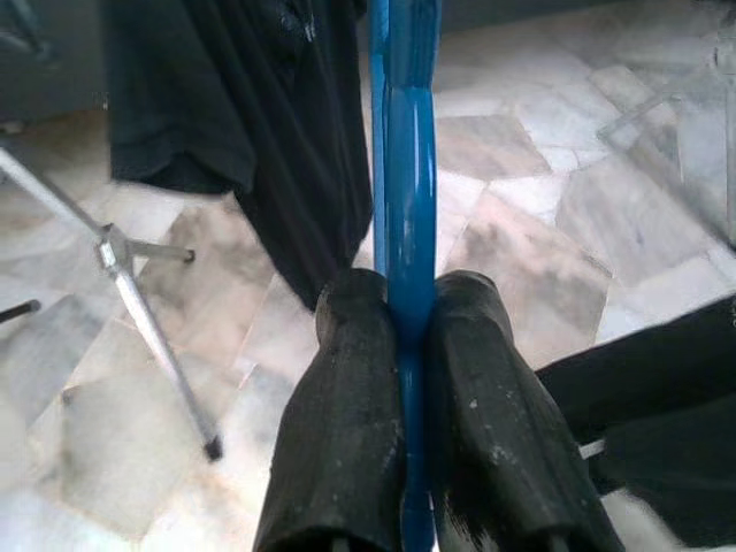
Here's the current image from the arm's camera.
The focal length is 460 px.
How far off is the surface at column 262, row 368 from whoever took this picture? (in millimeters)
828 mm
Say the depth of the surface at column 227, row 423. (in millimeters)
776 mm
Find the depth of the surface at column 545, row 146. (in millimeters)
1122 mm
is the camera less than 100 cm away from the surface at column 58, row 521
yes
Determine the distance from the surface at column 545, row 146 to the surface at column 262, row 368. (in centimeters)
84.6 cm
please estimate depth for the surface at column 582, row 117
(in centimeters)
117.5 cm
